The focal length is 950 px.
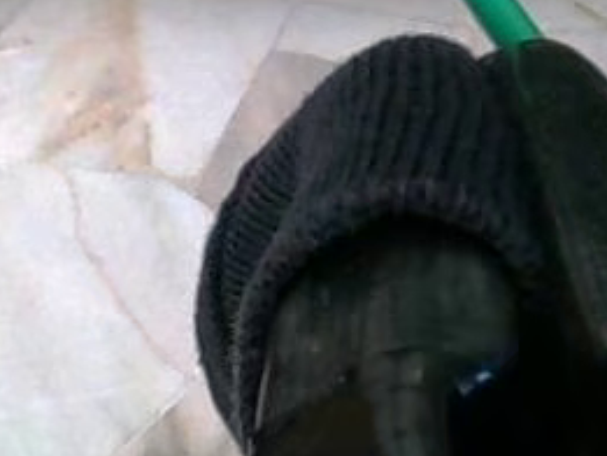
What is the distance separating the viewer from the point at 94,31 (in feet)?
3.683

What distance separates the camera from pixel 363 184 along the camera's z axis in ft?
0.211

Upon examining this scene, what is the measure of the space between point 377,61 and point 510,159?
0.019 m

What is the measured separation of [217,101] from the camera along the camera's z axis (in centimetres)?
103.5

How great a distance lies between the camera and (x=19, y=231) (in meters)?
0.967

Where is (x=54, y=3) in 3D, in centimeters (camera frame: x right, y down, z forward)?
(-31.0, -28.0, 115.9)

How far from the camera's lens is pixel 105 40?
111.2 centimetres

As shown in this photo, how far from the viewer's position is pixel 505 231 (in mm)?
62

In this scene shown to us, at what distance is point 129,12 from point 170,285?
396 millimetres

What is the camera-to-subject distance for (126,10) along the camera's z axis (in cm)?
113.8

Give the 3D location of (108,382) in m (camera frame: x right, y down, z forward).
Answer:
(-0.173, 0.134, 0.864)

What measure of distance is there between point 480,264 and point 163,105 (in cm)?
100.1

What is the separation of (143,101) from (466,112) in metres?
1.005

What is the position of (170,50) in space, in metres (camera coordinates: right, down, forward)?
(-0.154, -0.208, 1.089)

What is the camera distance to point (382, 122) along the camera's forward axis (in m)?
0.070

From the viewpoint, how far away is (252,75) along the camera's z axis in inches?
41.30
